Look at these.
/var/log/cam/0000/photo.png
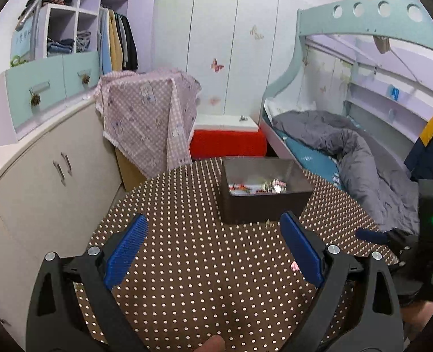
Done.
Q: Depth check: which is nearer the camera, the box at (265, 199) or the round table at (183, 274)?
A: The round table
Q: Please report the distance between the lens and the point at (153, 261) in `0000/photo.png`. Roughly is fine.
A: Around 212 millimetres
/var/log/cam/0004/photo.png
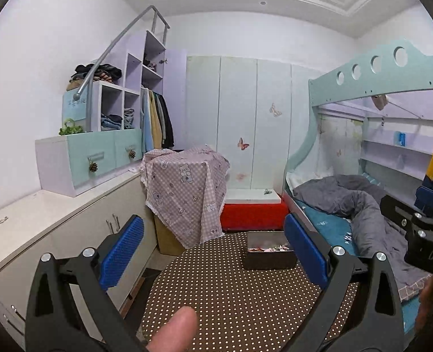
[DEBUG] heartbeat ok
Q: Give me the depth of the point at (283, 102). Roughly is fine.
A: Around 1692 millimetres
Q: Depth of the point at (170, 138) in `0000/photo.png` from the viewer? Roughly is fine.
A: Around 934 millimetres
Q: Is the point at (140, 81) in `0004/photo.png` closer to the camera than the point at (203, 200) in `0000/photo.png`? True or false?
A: False
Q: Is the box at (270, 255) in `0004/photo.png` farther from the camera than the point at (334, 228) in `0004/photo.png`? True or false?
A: False
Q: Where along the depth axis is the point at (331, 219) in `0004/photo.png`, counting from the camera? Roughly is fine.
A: Around 1127 millimetres
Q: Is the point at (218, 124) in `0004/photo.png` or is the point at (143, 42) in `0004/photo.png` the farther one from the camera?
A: The point at (218, 124) in `0004/photo.png`
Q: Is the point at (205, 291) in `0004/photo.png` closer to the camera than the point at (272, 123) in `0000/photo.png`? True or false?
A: True
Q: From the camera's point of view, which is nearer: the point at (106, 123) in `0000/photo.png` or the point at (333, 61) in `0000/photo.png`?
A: The point at (106, 123) in `0000/photo.png`
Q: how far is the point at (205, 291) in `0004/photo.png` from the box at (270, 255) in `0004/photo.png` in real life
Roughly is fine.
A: Around 178 millimetres
